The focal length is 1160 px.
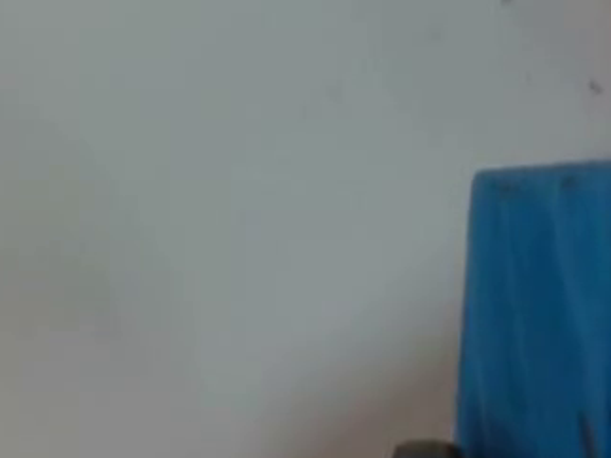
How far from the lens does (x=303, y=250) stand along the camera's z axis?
35.2cm

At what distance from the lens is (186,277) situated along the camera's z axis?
0.348 meters

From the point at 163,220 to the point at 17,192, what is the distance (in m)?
0.045

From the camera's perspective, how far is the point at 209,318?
347 millimetres

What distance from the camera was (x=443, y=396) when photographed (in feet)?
1.143

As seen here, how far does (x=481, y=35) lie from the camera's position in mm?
369

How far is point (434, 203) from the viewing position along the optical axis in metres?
0.358

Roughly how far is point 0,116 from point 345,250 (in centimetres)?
11.3

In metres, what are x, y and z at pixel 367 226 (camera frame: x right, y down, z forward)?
(0.019, -0.001, 0.355)

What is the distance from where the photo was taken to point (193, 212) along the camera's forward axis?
352 mm

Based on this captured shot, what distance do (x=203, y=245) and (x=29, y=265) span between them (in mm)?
52

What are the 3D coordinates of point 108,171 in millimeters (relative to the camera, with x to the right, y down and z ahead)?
(-60, -18, 352)

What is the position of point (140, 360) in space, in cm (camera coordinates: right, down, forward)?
(-4.9, 3.9, 34.3)

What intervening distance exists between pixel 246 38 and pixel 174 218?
62 mm

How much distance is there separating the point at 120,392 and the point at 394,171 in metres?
0.107

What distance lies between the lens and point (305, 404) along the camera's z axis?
345mm

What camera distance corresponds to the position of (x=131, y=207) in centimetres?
35.1

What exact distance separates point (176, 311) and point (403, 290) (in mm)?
69
